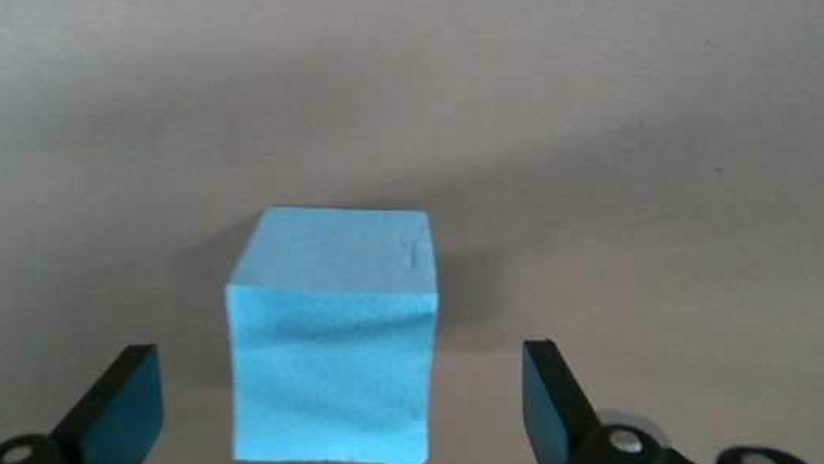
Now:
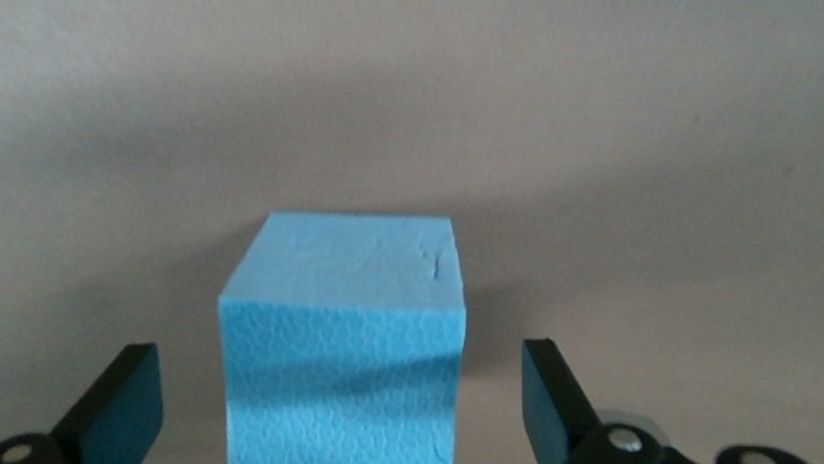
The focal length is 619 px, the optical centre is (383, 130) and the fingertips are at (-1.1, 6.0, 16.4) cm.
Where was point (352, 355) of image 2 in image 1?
[341, 332]
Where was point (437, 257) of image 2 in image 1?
[414, 247]
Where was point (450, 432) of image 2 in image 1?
[424, 396]
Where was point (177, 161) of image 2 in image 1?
[179, 159]
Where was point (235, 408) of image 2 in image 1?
[240, 379]
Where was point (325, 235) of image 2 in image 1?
[317, 228]
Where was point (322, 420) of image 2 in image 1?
[316, 387]
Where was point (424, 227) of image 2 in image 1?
[403, 219]
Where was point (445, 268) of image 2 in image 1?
[421, 257]
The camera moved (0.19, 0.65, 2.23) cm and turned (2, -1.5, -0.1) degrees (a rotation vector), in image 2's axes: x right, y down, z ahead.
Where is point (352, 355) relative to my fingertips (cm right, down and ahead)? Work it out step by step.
Match in image 1: (341, 332)
Lens distortion: small
Corrected for the turn = (341, 332) rotated by (-2, 1.5, 0.1) degrees = (356, 356)
Shift in x = 356 − 352 = 4 px, too small to triangulate
Estimated depth ≈ 14.2 cm
Right of the camera = (x − centre x) × depth ÷ focal length = (352 − 383) × 14.2 ÷ 619 = -0.7 cm
Down from the camera = (y − centre y) × depth ÷ focal length = (355 − 130) × 14.2 ÷ 619 = 5.2 cm
From the fingertips = (right, down, depth) − fingertips = (-0.7, 5.2, 14.2) − (-1.1, 6.0, 16.4) = (0.4, -0.8, -2.2) cm
Would the fingertips close on that exact spot? maybe
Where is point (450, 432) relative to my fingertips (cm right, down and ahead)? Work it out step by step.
Match in image 1: (424, 396)
Lens distortion: small, but the parallax is too slight for a reliable depth
Estimated depth ≈ 14.4 cm
Right of the camera = (x − centre x) × depth ÷ focal length = (450 − 383) × 14.4 ÷ 619 = 1.6 cm
Down from the camera = (y − centre y) × depth ÷ focal length = (432 − 130) × 14.4 ÷ 619 = 7.0 cm
From the fingertips = (right, down, depth) − fingertips = (1.6, 7.0, 14.4) − (-1.1, 6.0, 16.4) = (2.7, 1.0, -2.0) cm
Would the fingertips close on that exact spot? maybe
